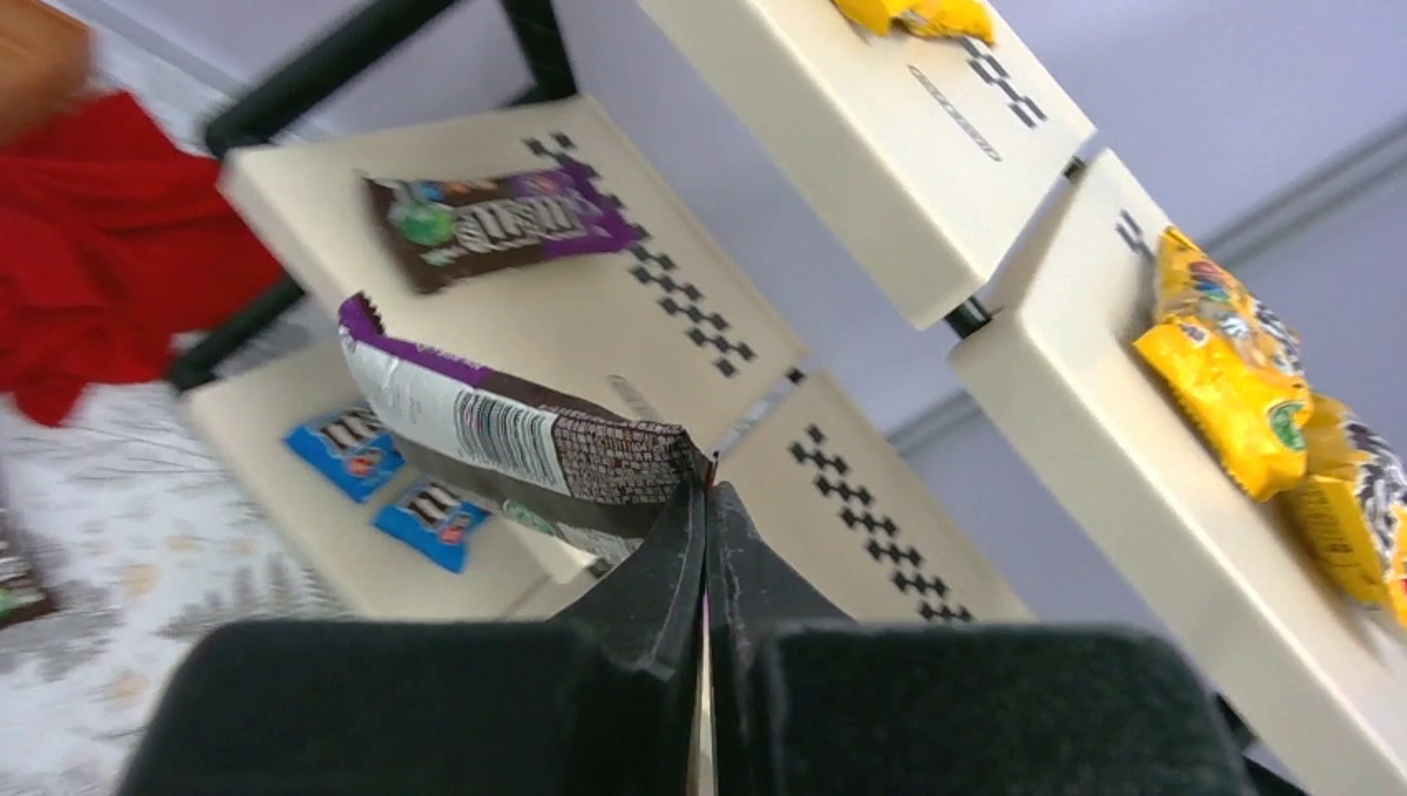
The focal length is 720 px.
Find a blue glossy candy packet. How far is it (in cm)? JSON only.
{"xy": [432, 518], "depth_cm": 46.6}
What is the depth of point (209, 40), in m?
0.583
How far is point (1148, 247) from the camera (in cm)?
30.0
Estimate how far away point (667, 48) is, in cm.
55.5
